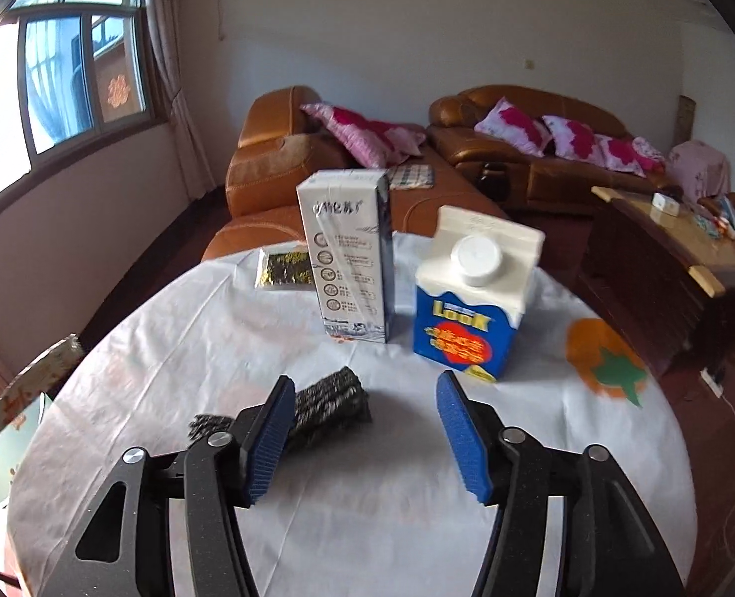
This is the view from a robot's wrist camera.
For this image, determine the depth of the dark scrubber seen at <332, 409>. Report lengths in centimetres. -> 16.6 cm
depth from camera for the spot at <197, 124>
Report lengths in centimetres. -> 198.9 cm
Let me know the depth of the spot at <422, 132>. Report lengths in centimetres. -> 198.1 cm
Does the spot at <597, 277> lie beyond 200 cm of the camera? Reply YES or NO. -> NO
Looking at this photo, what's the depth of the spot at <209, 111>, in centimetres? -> 194.9 cm
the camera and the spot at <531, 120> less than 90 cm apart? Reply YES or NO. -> NO
